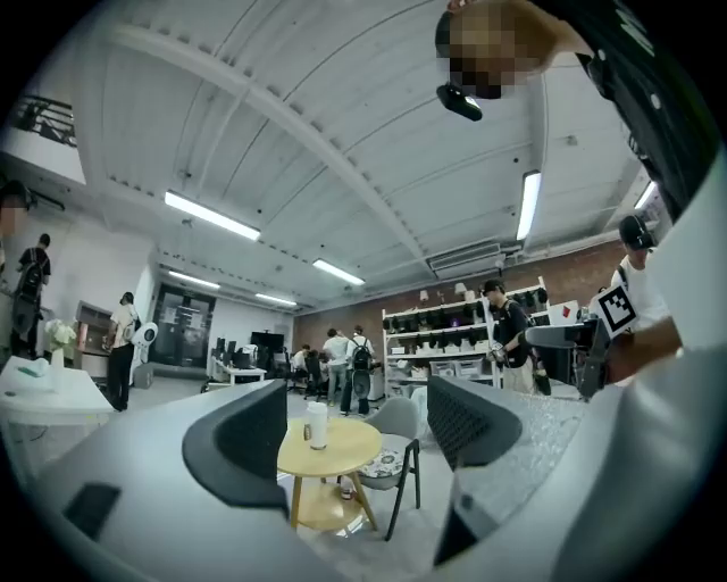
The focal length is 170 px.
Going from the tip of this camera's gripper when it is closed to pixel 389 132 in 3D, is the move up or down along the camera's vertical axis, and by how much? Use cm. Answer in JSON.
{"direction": "up", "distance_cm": 154.3}

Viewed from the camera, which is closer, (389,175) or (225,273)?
(389,175)

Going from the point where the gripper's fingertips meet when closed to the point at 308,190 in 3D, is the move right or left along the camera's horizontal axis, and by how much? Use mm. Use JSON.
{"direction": "left", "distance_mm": 677}

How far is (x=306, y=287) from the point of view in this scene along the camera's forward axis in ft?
15.989

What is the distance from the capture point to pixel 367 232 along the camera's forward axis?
8.853 ft

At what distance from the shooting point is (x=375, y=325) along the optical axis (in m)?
4.620

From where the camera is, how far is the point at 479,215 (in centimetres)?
222.3

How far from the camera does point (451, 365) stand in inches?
105.40

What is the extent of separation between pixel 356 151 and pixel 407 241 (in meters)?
1.547

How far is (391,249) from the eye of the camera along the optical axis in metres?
3.188

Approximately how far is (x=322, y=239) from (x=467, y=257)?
267.7 cm

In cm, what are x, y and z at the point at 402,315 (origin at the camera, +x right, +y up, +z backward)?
(81.3, -48.3, -350.0)

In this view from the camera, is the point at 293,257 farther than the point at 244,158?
Yes

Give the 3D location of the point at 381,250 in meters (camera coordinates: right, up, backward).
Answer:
(0.336, 0.793, -3.212)

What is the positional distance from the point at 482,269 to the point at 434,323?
1591 mm

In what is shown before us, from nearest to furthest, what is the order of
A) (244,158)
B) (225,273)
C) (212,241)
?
(244,158) < (212,241) < (225,273)

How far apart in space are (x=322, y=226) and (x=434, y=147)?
72.64 inches

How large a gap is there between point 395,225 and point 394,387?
2972 mm

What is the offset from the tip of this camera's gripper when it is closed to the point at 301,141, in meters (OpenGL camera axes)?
(-0.529, 1.327, -1.020)

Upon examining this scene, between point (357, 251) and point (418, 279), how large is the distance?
6.017 ft

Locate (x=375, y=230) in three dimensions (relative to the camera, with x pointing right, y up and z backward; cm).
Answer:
(19.1, 99.2, -265.2)

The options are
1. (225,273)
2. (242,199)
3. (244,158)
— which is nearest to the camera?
(244,158)

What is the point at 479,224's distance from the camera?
241.3 cm

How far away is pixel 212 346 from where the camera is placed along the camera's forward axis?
425.1cm

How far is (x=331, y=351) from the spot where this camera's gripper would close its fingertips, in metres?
3.805

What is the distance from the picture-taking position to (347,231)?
265.8cm

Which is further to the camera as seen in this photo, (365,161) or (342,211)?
(342,211)
